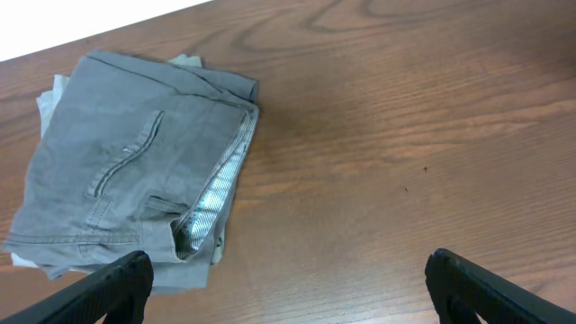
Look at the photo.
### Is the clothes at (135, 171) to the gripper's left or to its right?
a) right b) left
b

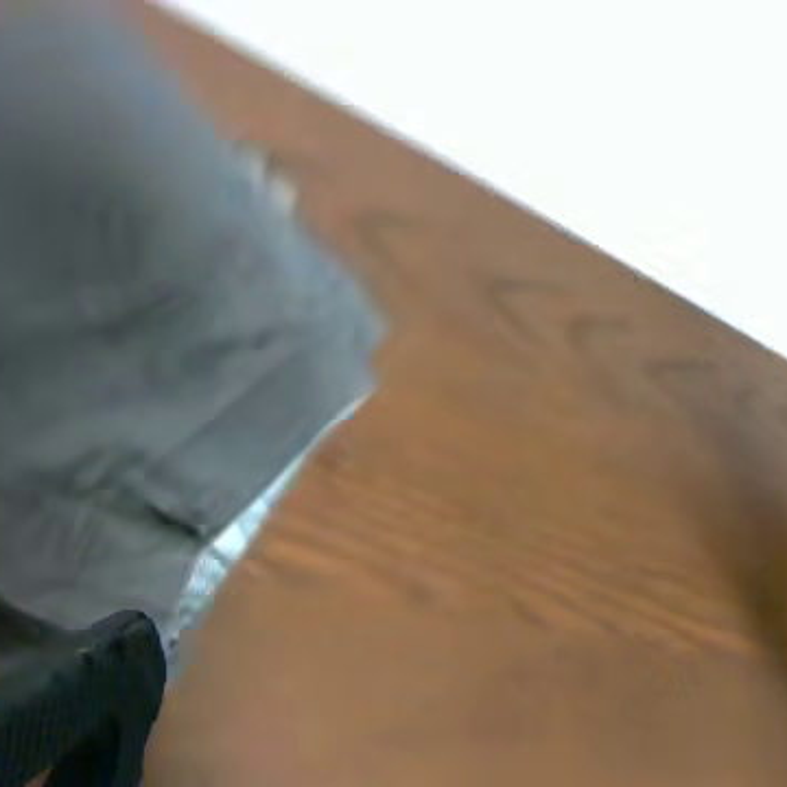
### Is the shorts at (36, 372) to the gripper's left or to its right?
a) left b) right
a

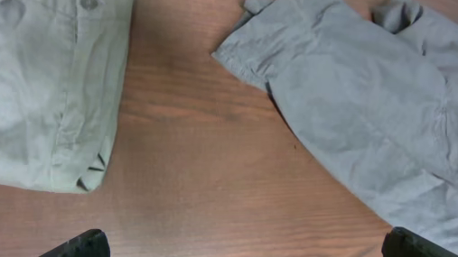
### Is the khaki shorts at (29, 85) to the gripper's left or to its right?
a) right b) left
b

